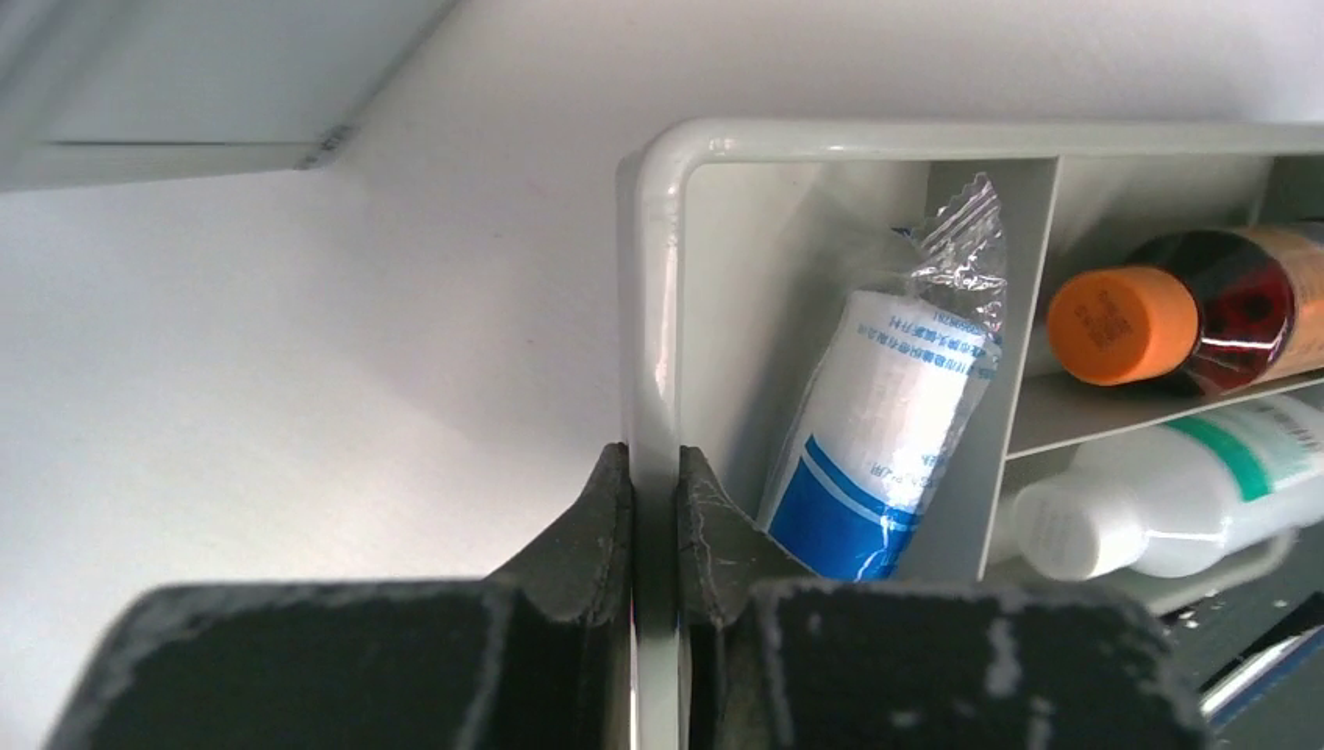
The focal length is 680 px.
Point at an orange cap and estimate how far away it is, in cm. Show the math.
Location: (1123, 313)
Edge pixels: (1114, 269), (1132, 380)
Size in the image = √((1132 − 1114)² + (380 − 269)²) = 112 px
Physical size ≈ 2.7 cm
Distance from the camera = focal length × physical size / size in the image = 680 × 2.7 / 112 = 16.4 cm
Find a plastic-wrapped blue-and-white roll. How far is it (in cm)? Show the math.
Location: (912, 355)
Edge pixels: (832, 339), (971, 410)
Size in the image = √((971 − 832)² + (410 − 339)²) = 156 px
Physical size ≈ 3.3 cm
Distance from the camera = focal length × physical size / size in the image = 680 × 3.3 / 156 = 14.4 cm
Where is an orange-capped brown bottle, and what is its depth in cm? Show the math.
Location: (1198, 319)
Edge pixels: (1182, 233), (1194, 393)
Size in the image = √((1194 − 1182)² + (393 − 233)²) = 160 px
Physical size ≈ 4.2 cm
Distance from the camera = focal length × physical size / size in the image = 680 × 4.2 / 160 = 17.9 cm
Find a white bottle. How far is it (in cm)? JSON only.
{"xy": [1179, 491], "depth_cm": 18.4}
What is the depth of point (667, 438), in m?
0.111
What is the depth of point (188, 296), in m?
0.188
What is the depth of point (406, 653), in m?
0.032
